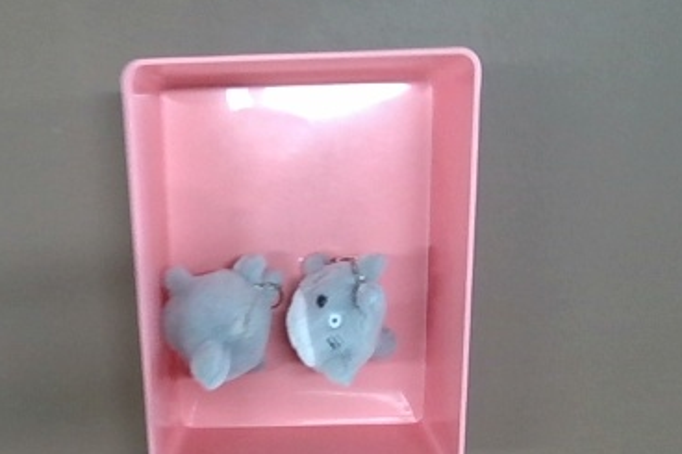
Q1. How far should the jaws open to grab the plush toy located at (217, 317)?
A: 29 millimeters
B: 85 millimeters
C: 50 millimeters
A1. B

